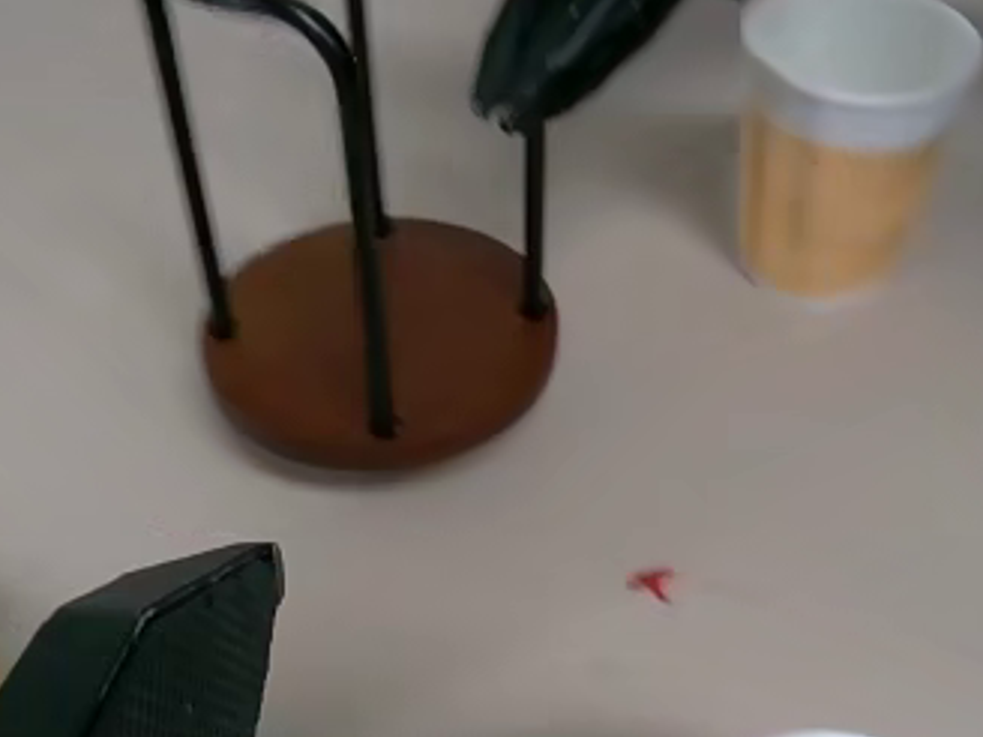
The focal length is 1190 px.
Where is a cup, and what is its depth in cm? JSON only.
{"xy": [864, 70], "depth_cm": 38.4}
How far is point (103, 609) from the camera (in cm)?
7.7
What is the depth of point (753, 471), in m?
0.352
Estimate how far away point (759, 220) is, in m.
0.389
